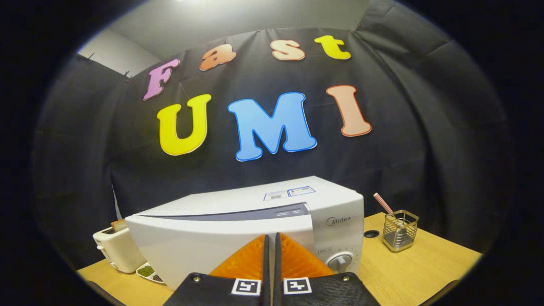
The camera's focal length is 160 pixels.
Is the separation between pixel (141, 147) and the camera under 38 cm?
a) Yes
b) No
b)
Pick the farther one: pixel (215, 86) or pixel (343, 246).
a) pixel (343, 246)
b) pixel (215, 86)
b)
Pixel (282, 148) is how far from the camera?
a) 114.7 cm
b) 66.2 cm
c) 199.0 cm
b)
